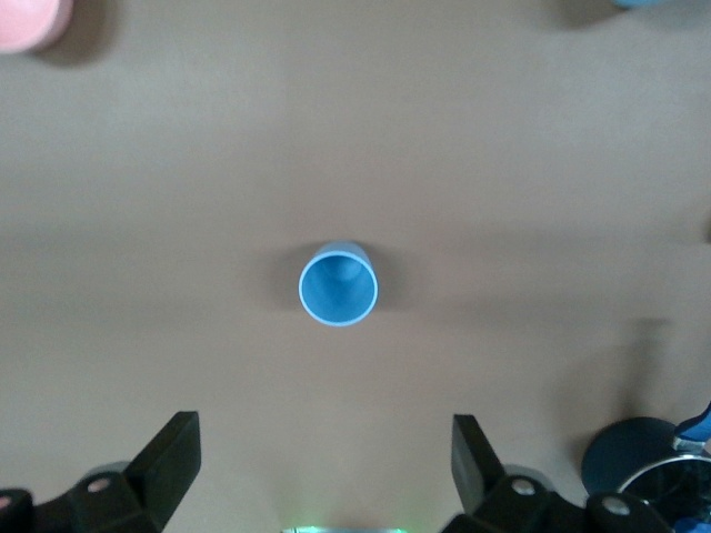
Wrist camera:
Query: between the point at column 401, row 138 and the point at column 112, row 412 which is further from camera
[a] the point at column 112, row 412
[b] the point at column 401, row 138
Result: [a]
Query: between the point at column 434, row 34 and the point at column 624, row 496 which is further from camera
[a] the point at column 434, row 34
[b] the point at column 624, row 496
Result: [a]
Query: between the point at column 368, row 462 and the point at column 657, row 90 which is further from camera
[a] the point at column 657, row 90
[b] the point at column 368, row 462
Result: [b]
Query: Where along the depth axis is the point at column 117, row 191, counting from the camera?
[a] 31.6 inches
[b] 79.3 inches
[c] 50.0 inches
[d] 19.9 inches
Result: [d]
